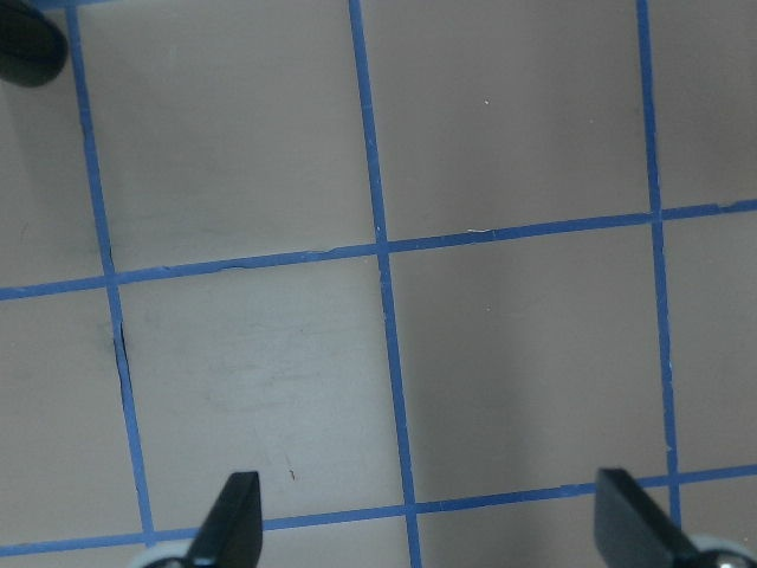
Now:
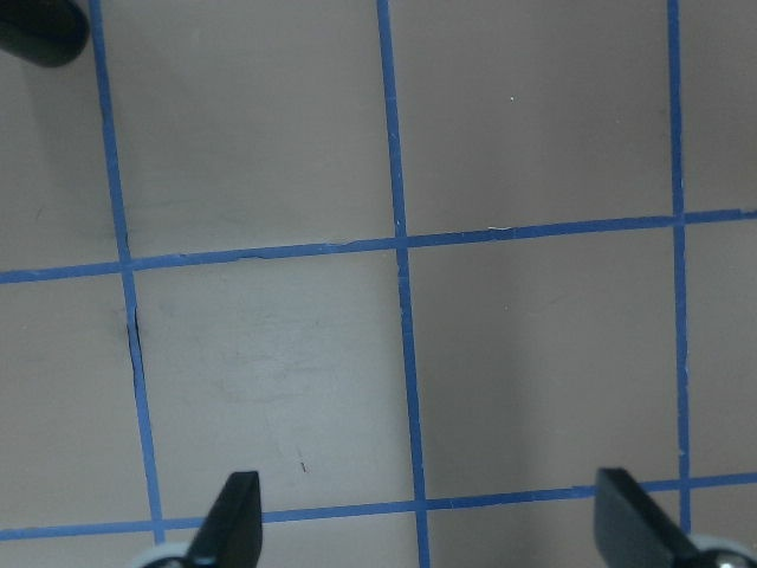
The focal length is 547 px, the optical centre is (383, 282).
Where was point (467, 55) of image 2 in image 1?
[441, 61]
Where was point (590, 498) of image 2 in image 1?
[583, 497]
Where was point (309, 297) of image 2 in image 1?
[292, 305]
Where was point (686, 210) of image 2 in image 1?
[663, 206]
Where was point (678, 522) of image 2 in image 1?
[672, 520]
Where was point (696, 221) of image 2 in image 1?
[673, 218]
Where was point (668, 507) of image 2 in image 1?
[663, 505]
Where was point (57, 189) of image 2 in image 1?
[40, 207]
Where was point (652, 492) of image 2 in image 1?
[646, 490]
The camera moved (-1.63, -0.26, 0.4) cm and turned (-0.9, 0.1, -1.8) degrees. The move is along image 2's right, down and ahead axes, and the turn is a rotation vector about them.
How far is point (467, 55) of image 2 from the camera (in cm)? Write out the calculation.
Match in image 1: (441, 61)
Lens distortion: small
Corrected for the turn = (441, 61) rotated by (0.9, -0.1, 1.8) degrees = (447, 53)
Shift in x = 447 − 467 = -20 px
Pixels from centre = 447 − 383 = 64 px
Depth = (focal length × move right − pixels from centre × move ahead) / shift = (547 × (-1.63) − 64 × 0.4) / (-20) = (-891.61 − 25.6) / (-20) = -917.21 / (-20) = 45.9 cm
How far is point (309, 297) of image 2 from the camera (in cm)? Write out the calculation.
Match in image 1: (292, 305)
Lens distortion: small
Corrected for the turn = (292, 305) rotated by (0.9, -0.1, 1.8) degrees = (291, 294)
Shift in x = 291 − 309 = -18 px
Pixels from centre = 291 − 383 = -92 px
Depth = (focal length × move right − pixels from centre × move ahead) / shift = (547 × (-1.63) − (-92) × 0.4) / (-18) = (-891.61 − (-36.8)) / (-18) = -854.81 / (-18) = 47.5 cm
